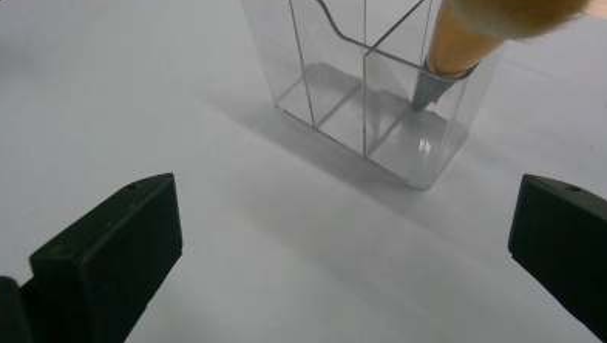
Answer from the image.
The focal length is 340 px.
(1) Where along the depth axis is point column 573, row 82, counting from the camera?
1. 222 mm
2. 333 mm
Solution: 1
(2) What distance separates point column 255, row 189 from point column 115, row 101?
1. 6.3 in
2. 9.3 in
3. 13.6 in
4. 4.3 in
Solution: 1
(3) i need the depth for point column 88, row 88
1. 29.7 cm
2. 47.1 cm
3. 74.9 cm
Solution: 1
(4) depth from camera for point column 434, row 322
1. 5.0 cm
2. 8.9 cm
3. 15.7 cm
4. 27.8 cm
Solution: 3
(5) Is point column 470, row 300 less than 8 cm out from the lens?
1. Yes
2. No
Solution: 2
